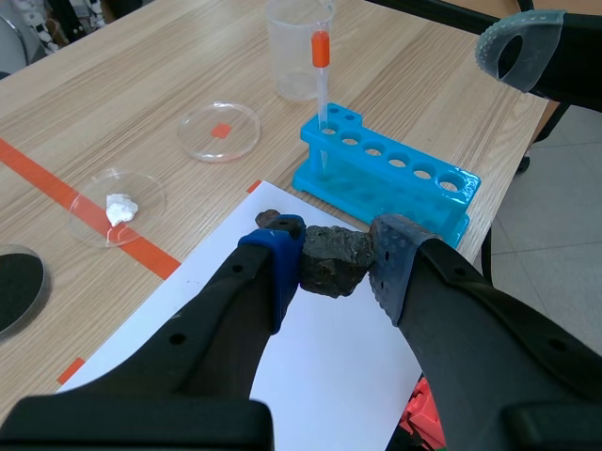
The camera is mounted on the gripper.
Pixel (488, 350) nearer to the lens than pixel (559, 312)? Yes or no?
Yes
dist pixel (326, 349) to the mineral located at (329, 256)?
The straight-line distance between pixel (326, 349) and the mineral located at (329, 256) is 16.6 cm.
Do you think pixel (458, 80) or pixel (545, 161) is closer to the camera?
Out of pixel (458, 80) and pixel (545, 161), closest to the camera is pixel (458, 80).
